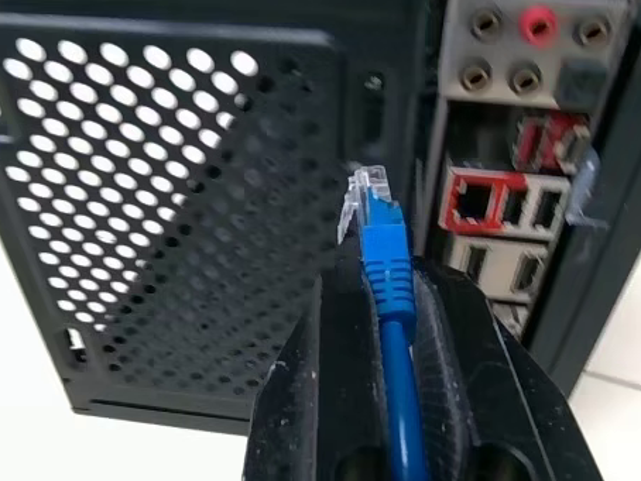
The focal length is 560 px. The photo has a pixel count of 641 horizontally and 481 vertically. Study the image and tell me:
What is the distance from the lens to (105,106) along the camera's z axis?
127 mm

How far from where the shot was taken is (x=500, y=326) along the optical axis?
70mm

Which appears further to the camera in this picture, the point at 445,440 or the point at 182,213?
the point at 182,213

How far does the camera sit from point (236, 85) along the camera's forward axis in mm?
121

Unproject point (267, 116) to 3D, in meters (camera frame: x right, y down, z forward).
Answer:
(-0.012, -0.028, 0.125)

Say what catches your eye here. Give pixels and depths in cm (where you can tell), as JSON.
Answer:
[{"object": "thin bright-blue ethernet cable", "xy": [386, 264]}, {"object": "port", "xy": [477, 201], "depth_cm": 13.7}]

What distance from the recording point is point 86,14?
114mm

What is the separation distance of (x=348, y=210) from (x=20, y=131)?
80mm

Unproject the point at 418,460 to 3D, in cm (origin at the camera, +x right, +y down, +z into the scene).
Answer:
(1.2, 2.6, 6.6)

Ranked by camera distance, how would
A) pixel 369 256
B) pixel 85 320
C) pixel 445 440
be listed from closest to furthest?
pixel 445 440
pixel 369 256
pixel 85 320

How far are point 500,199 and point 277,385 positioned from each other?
90 mm

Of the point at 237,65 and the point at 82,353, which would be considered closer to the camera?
the point at 237,65

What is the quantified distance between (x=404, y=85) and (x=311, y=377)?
0.252 feet

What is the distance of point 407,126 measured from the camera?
0.412 feet

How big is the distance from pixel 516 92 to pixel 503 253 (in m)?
0.044

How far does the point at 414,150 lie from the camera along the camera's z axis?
0.130 meters

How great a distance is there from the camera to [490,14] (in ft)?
0.361

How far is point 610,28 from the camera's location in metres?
0.110
